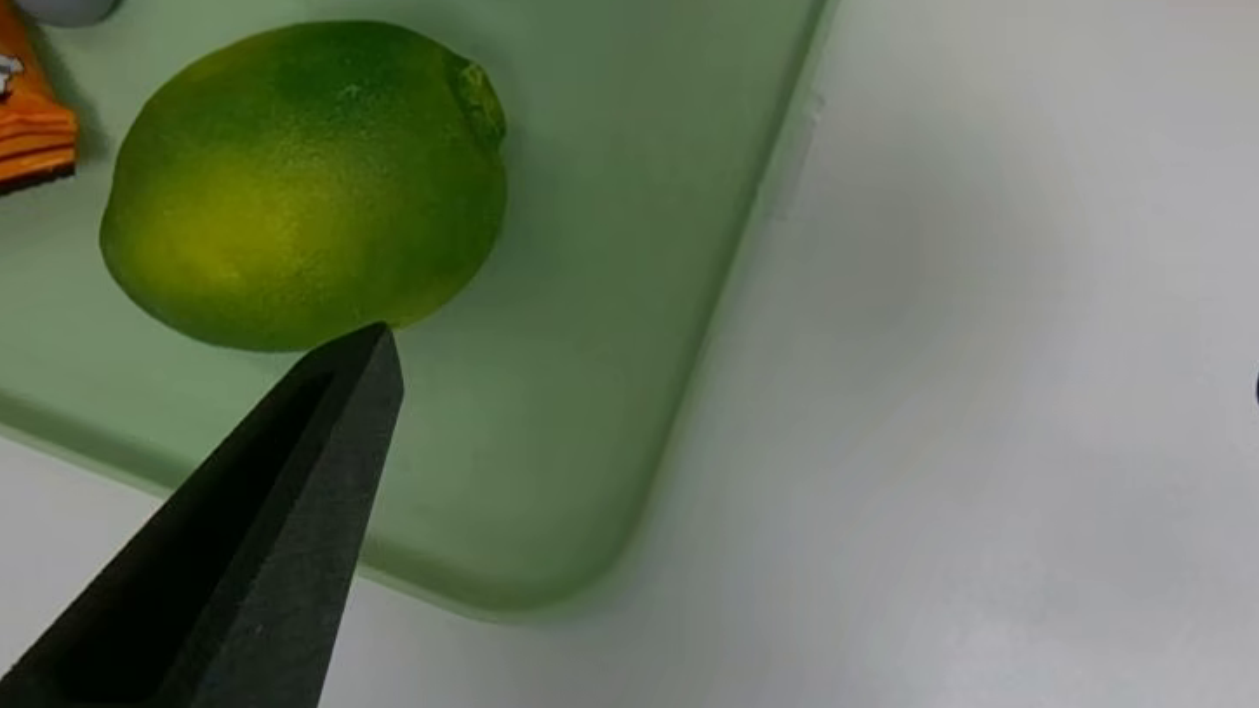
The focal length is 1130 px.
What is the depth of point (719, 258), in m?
0.269
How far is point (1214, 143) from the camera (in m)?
0.263
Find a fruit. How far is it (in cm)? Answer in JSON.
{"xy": [306, 190], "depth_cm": 21.5}
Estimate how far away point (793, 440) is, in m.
0.268
